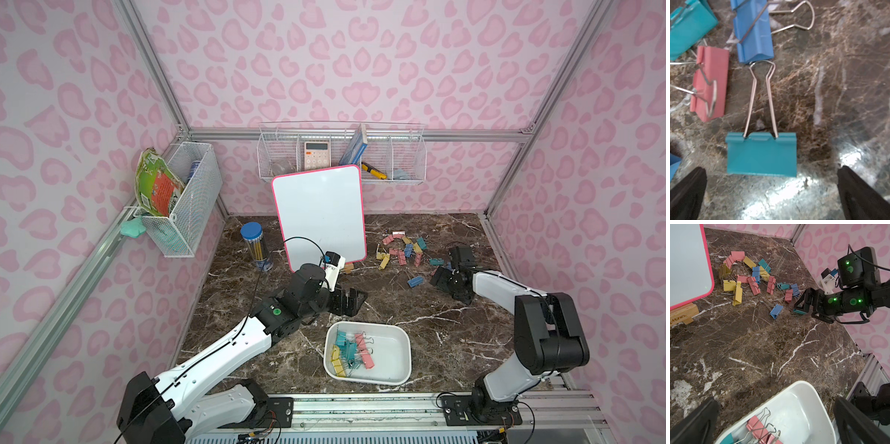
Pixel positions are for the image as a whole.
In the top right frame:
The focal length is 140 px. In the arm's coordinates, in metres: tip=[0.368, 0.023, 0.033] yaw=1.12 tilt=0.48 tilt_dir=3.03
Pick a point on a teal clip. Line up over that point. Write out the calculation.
Teal clip: pixel (762, 153)
Where the gripper would land: (771, 173)
Gap right in the image ≈ -0.007 m
Gap up in the image ≈ 0.012 m
Image right, in the arm's axes = (cos(yaw), sin(yaw)) = (cos(1.12), sin(1.12)) = (0.436, 0.900)
Image up, in the arm's axes = (-sin(yaw), cos(yaw)) = (-0.900, 0.436)
Move = gap right × image right + gap up × image up = -0.007 × (0.436, 0.900) + 0.012 × (-0.900, 0.436) = (-0.014, -0.001) m
Goal = tip + move = (0.368, 0.023) + (-0.014, -0.001) = (0.354, 0.022) m
Length of the move = √((-0.014)² + (-0.001)²) = 0.014 m
Already lined up (within 0.02 m)? 0.014 < 0.02, so yes
